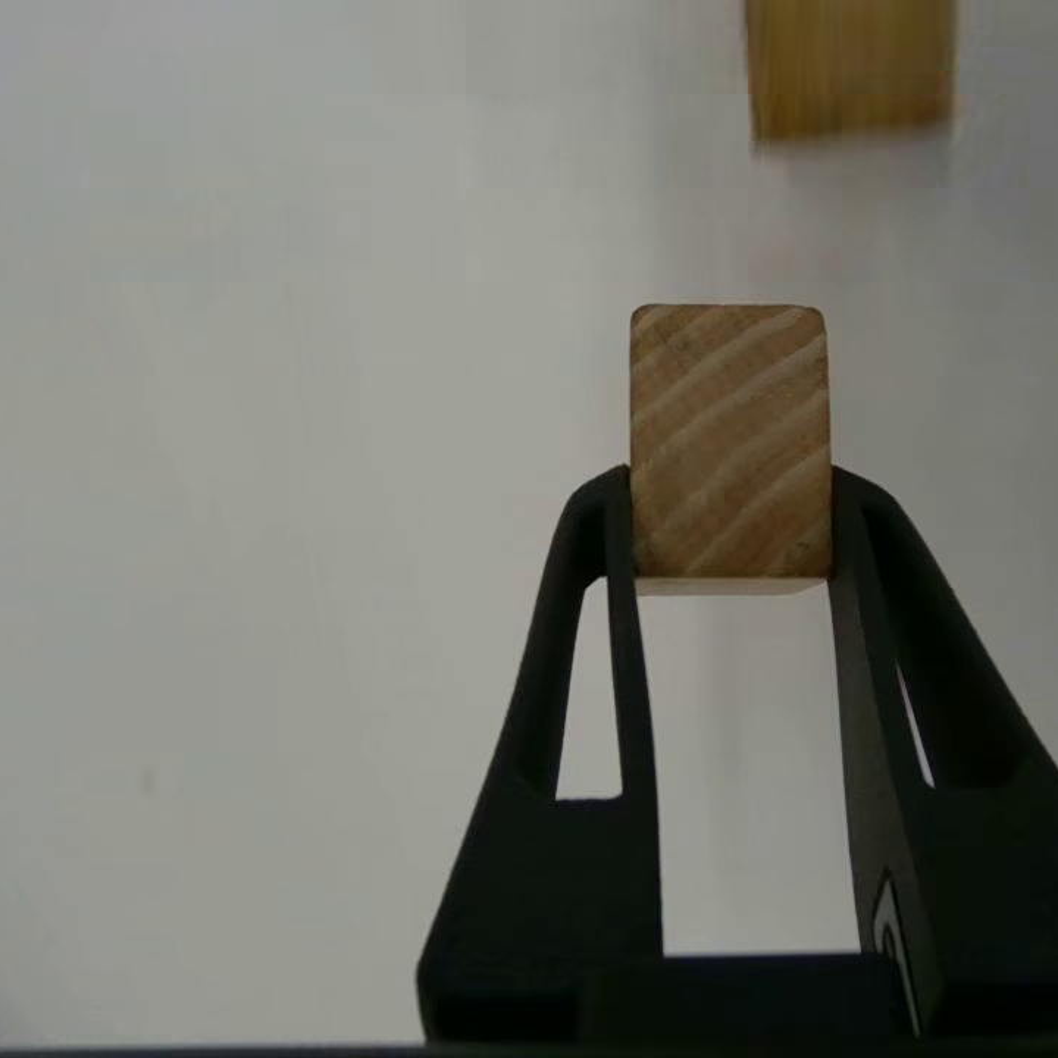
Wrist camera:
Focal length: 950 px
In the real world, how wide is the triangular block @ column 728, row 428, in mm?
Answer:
25
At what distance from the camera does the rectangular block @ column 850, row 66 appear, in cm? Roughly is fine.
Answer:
13
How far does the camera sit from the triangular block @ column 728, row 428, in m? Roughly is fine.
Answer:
0.12
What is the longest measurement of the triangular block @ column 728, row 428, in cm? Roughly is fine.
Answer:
4
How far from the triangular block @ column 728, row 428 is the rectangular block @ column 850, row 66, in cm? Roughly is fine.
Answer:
6
